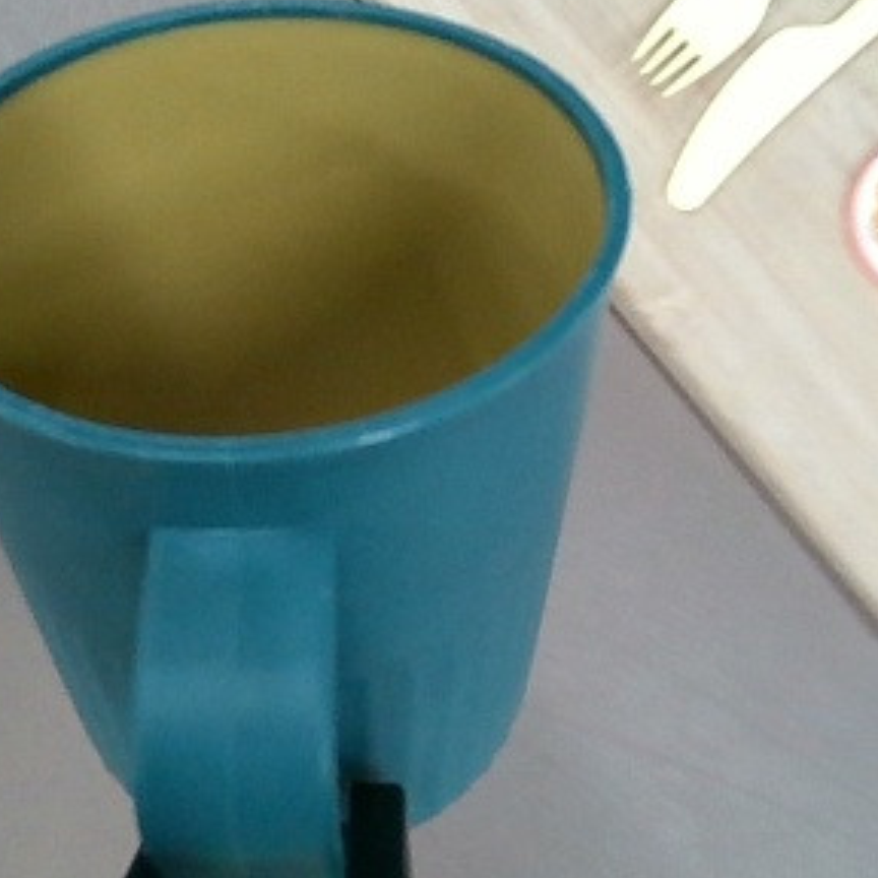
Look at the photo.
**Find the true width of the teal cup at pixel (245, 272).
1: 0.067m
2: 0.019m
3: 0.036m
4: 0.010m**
1

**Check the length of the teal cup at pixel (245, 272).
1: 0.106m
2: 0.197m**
1

